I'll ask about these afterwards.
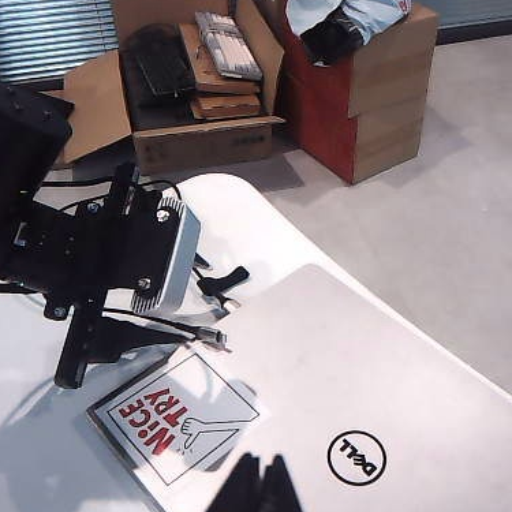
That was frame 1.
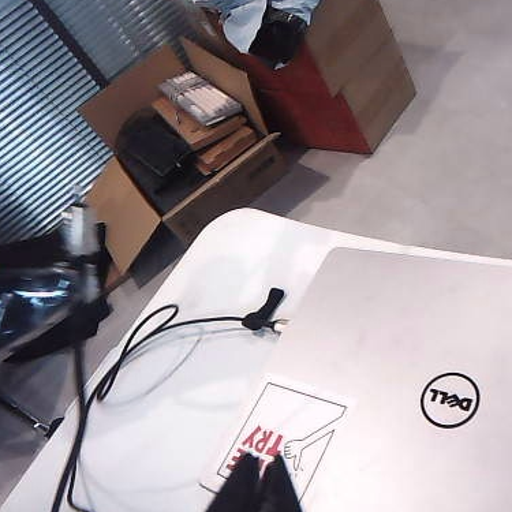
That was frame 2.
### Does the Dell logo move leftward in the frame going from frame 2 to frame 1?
Yes

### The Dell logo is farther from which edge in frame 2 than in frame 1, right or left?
Left

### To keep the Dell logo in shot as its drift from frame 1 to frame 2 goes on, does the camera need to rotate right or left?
Right

